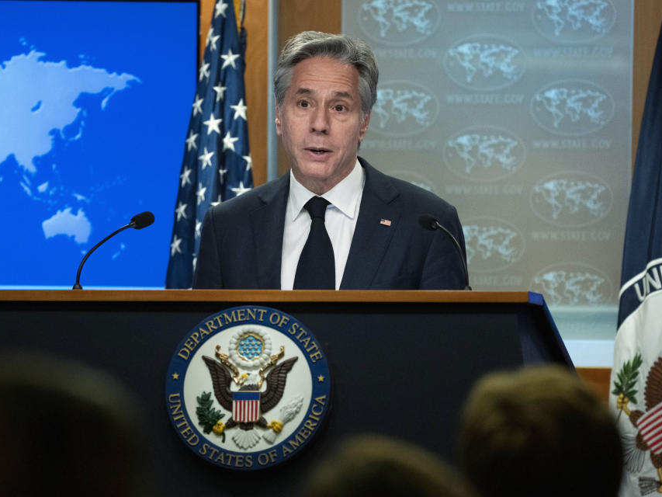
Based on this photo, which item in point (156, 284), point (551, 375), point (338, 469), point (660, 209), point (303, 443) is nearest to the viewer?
point (338, 469)

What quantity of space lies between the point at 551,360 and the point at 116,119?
627cm

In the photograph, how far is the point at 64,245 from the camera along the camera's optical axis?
993 cm

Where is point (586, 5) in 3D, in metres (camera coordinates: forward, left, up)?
(10.29, -1.63, 1.54)

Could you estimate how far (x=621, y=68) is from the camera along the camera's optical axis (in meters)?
10.3

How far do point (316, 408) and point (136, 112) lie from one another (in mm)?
6629

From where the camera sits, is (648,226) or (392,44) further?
(392,44)

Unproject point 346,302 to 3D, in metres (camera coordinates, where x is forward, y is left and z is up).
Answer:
(3.85, -0.04, -0.13)

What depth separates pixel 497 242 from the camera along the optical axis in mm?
10260

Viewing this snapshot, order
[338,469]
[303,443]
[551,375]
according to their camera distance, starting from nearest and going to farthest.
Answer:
[338,469], [551,375], [303,443]

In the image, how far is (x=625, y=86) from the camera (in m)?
10.3

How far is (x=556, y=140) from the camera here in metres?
10.3

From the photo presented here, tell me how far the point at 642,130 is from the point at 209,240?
147 inches

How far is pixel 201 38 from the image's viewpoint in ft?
32.8

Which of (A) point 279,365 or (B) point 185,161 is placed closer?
(A) point 279,365

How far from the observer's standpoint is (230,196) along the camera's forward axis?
9.14m

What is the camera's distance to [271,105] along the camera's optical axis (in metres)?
10.3

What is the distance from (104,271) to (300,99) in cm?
431

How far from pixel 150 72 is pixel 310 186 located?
4638 mm

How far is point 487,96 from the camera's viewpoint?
10.4 m

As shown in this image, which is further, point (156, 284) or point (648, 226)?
point (156, 284)

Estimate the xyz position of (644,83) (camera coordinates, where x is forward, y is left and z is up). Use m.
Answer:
(10.29, -2.00, 1.05)

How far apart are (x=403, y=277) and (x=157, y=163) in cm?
521
